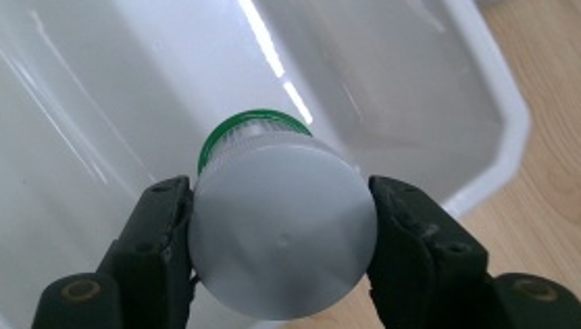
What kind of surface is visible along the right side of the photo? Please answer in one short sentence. The surface is light brown with a wood-grain pattern.
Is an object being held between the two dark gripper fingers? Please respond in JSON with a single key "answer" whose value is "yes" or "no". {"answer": "yes"}
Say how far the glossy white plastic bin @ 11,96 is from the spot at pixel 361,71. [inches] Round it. 8in
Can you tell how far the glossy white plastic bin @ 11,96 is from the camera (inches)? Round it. 10in
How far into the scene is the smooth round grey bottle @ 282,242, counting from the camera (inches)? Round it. 3in
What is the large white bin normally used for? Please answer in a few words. Holding or storing items
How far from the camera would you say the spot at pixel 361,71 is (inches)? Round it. 10in
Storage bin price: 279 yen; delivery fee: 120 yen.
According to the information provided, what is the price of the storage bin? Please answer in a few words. 279 yen
